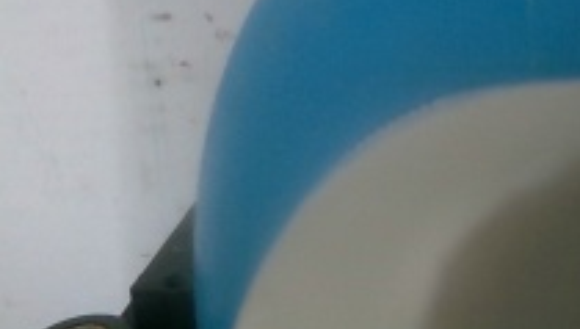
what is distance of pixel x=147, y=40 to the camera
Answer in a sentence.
I'd estimate 30.1 centimeters.
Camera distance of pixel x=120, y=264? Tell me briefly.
Around 33.7 centimeters.
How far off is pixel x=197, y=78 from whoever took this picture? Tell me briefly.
Roughly 30.1 centimeters from the viewpoint.
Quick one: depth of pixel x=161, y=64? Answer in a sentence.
It's 30.3 centimeters away.
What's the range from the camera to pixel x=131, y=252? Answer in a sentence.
The camera is 33.4 centimeters from pixel x=131, y=252.
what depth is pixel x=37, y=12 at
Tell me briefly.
Somewhere near 30.9 centimeters.
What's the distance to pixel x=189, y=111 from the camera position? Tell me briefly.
Approximately 30.6 centimeters.
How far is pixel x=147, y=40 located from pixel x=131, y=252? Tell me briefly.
~11.4 centimeters
